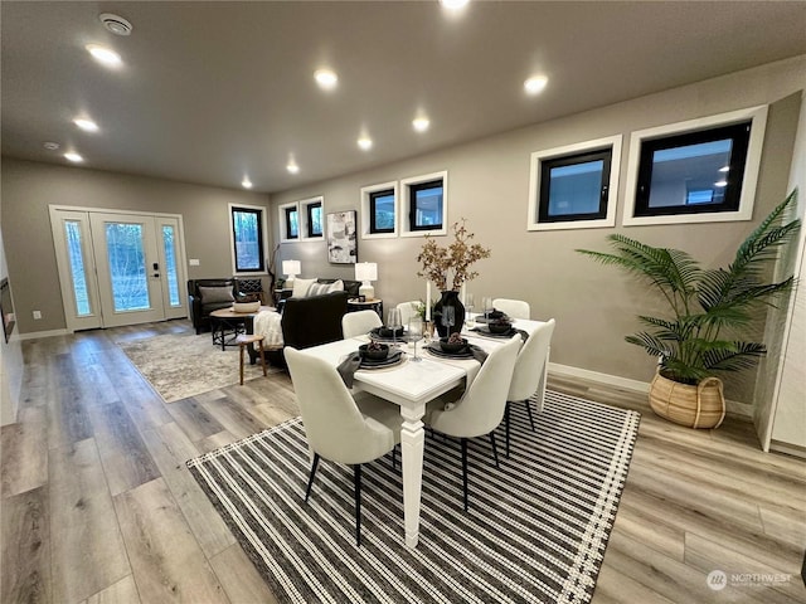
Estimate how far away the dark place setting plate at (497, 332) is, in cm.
220.9
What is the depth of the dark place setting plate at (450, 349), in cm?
178.3
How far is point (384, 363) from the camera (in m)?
1.612
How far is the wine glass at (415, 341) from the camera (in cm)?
181.6
